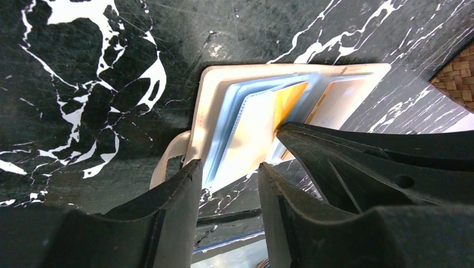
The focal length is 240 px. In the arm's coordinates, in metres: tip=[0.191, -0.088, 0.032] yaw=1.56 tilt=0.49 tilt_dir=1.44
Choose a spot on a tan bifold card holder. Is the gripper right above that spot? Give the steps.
Tan bifold card holder: at (254, 97)
Going straight down, the gripper lands at: (220, 151)
Error right in the image: about 0.022 m
Error up in the image: about 0.038 m
Image right, in the arm's axes = (cos(yaw), sin(yaw)) = (cos(1.56), sin(1.56)) = (0.011, 1.000)
Image up, in the arm's axes = (-sin(yaw), cos(yaw)) = (-1.000, 0.011)
Move = error right * image right + error up * image up = 0.022 * (0.011, 1.000) + 0.038 * (-1.000, 0.011) = (-0.038, 0.022) m
New position = tip + move = (0.191, -0.088) + (-0.038, 0.022) = (0.153, -0.066) m
Length of the move = sqrt((-0.038)^2 + 0.022^2) = 0.044 m
Lined up (within 0.02 m)? 0.044 >= 0.02, so no
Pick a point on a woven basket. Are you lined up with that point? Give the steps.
Woven basket: at (453, 80)
Going straight down, the gripper lands at: (220, 151)
Error right in the image: about 0.273 m
Error up in the image: about -0.041 m, after correcting for the viewing angle (in raw pixels, the point is above the landing spot)
Image right, in the arm's axes = (cos(yaw), sin(yaw)) = (cos(1.56), sin(1.56)) = (0.011, 1.000)
Image up, in the arm's axes = (-sin(yaw), cos(yaw)) = (-1.000, 0.011)
Move = error right * image right + error up * image up = 0.273 * (0.011, 1.000) + (-0.041) * (-1.000, 0.011) = (0.044, 0.273) m
New position = tip + move = (0.191, -0.088) + (0.044, 0.273) = (0.235, 0.185) m
Length of the move = sqrt(0.044^2 + 0.273^2) = 0.277 m
Lined up (within 0.02 m)? 0.277 >= 0.02, so no
